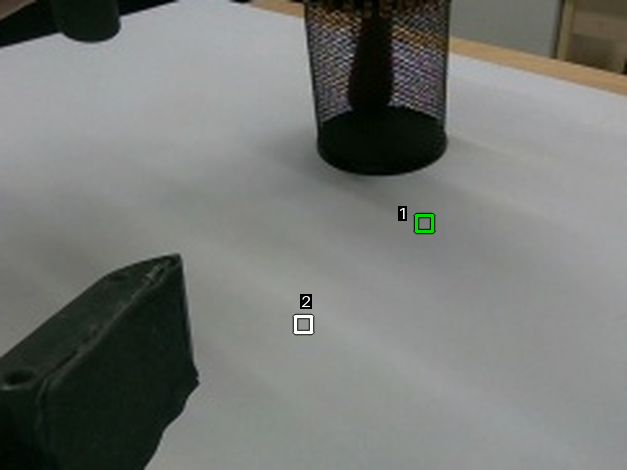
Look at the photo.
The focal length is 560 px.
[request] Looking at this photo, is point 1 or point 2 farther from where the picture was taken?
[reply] point 1
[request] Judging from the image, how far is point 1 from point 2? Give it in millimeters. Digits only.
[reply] 90
